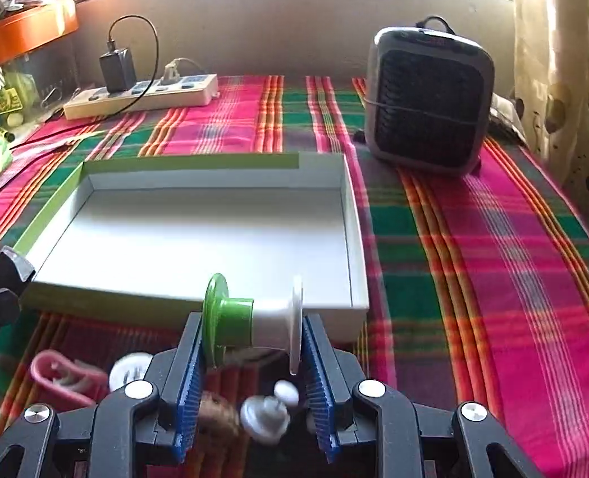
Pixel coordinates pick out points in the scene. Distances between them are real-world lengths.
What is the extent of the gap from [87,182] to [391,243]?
27.4 centimetres

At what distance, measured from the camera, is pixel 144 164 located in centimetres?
27.4

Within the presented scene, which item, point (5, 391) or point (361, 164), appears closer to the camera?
point (5, 391)

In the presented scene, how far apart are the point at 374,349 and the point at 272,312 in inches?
4.10

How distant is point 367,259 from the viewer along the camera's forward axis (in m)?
0.24

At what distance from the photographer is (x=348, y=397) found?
73mm

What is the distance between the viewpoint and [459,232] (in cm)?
25.8

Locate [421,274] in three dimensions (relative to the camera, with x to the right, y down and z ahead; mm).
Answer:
(88, 24, 226)

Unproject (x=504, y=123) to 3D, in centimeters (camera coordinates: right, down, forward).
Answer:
(29.1, -15.3, 39.0)

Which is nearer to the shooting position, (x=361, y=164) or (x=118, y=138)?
(x=361, y=164)

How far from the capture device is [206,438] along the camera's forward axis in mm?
131

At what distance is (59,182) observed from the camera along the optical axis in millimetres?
309

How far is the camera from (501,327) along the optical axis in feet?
0.63

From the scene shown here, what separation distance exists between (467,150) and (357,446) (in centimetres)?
28.4

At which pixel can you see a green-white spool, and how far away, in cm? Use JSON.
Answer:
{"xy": [253, 316], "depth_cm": 10.6}

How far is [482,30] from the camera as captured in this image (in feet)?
1.58

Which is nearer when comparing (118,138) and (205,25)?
(118,138)

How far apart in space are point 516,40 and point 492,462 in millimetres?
581
